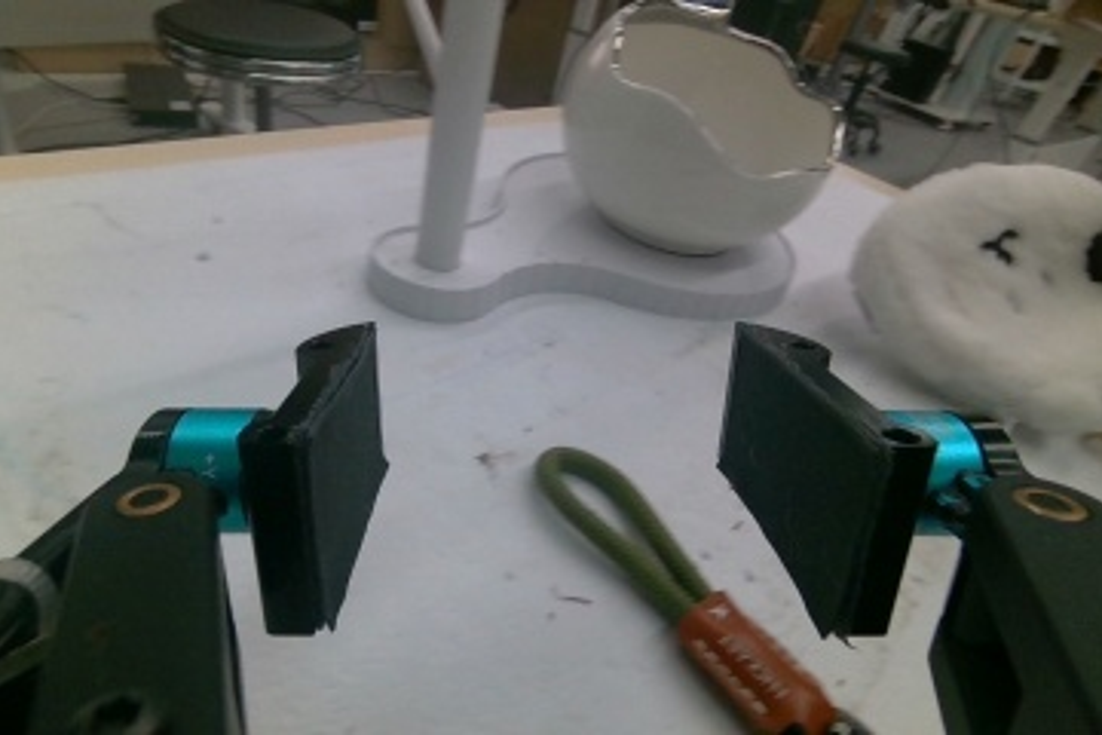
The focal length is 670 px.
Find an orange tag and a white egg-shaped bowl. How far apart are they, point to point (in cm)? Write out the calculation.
Orange tag: at (769, 684), depth ≈ 16.0 cm
White egg-shaped bowl: at (699, 133), depth ≈ 27.9 cm
Gap across the image ≈ 17.7 cm
Depth gap = 27.9 - 16.0 = 11.9 cm
Straight-line distance = √(gap across the image² + depth gap²) = √(17.7² + 11.9²) = 21.3 cm
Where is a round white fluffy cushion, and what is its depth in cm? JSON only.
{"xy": [990, 310], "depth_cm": 30.3}
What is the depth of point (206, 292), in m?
0.26
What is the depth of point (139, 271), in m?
0.27
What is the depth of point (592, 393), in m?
0.26
